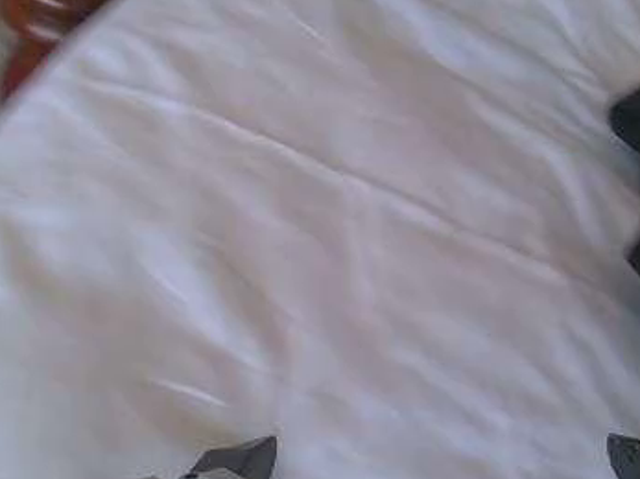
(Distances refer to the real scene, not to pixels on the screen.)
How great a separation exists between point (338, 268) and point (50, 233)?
9.8cm

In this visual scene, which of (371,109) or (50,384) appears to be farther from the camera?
(371,109)

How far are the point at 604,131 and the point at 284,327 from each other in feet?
0.879

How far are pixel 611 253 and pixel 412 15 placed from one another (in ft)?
0.617

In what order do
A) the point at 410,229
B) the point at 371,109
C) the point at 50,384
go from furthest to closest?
the point at 371,109, the point at 410,229, the point at 50,384

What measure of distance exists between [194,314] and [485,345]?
0.359ft

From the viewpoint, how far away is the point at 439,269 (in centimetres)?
29.0

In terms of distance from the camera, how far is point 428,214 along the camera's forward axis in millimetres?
310

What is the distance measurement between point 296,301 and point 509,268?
0.336 feet

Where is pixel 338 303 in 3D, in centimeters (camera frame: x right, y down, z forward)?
(0.7, 2.3, 26.2)

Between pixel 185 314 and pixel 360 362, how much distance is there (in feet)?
0.197

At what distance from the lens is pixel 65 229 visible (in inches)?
9.72

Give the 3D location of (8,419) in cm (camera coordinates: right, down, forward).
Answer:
(-8.2, 4.8, 20.1)

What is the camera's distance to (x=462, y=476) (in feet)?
0.761

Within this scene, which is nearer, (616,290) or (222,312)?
(222,312)

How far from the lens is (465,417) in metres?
0.247

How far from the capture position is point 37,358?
0.214 m

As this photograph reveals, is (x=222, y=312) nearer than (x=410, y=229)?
Yes

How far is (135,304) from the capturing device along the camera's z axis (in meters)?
0.235

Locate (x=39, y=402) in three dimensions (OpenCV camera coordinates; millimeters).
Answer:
(-76, 45, 206)

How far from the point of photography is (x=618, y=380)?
0.281 metres

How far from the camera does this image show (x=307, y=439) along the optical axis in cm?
22.4

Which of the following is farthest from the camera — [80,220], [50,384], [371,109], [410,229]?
[371,109]
